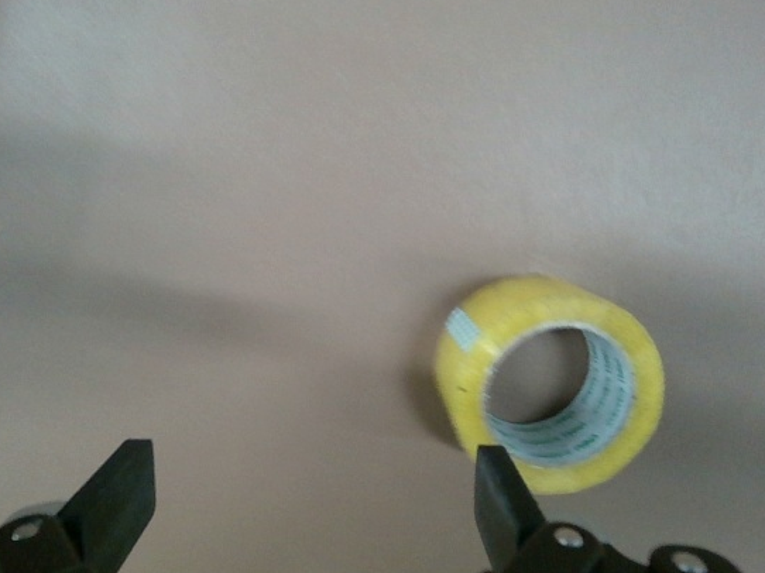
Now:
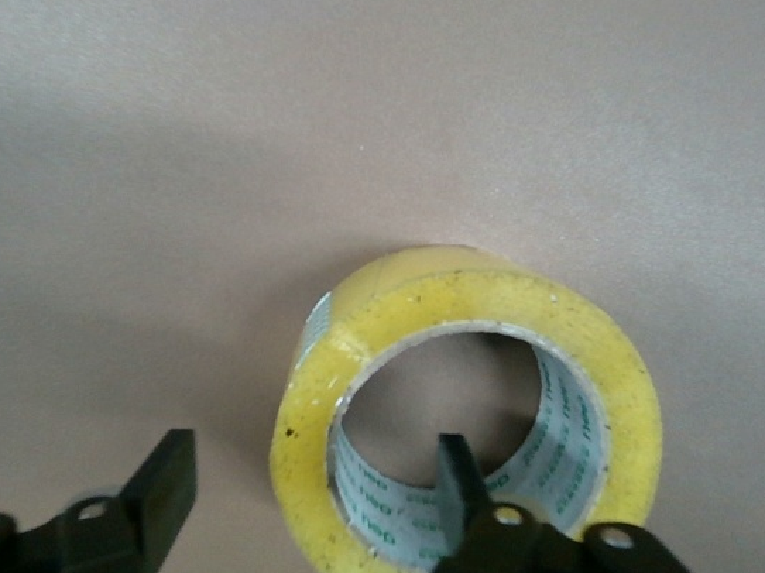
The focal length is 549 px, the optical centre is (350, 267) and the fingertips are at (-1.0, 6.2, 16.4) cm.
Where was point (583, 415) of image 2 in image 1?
[618, 369]
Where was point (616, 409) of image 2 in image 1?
[637, 364]
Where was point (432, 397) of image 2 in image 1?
[528, 366]
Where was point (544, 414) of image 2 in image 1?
[592, 370]
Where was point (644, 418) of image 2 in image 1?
[653, 367]
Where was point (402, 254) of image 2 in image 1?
[505, 283]
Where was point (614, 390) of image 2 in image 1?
[636, 353]
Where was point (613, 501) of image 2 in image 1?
[639, 415]
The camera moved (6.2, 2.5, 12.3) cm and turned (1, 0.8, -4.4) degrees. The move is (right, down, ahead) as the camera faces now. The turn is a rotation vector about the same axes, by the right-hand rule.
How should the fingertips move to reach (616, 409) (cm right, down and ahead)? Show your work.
Same point in image 1: (637, 364)
Lens distortion: small, but there's too little parallax to triangulate reliably
Depth: about 14.6 cm
Right of the camera = (x - centre x) * depth / focal length = (616 - 350) * 14.6 / 549 = 7.1 cm
Down from the camera = (y - centre y) * depth / focal length = (409 - 267) * 14.6 / 549 = 3.8 cm
From the fingertips = (right, down, depth) - fingertips = (7.1, 3.8, 14.6) - (-1.0, 6.2, 16.4) = (8.1, -2.4, -1.8) cm
Between the fingers? no
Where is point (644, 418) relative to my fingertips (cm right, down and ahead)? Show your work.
Same point in image 1: (653, 367)
Lens distortion: small, but there's too little parallax to triangulate reliably
Depth: about 14.7 cm
Right of the camera = (x - centre x) * depth / focal length = (644 - 350) * 14.7 / 549 = 7.9 cm
Down from the camera = (y - centre y) * depth / focal length = (418 - 267) * 14.7 / 549 = 4.0 cm
From the fingertips = (right, down, depth) - fingertips = (7.9, 4.0, 14.7) - (-1.0, 6.2, 16.4) = (8.9, -2.2, -1.7) cm
Between the fingers? no
